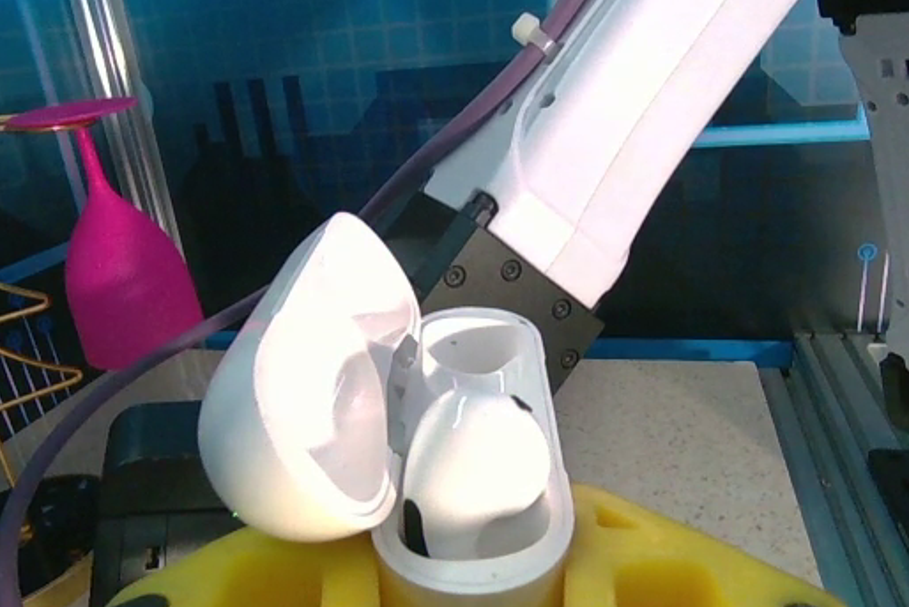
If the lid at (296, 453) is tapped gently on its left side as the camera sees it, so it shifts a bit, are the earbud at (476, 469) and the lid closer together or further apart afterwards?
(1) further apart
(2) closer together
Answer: 2
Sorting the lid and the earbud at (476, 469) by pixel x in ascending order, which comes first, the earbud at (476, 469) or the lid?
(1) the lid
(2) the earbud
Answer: 1
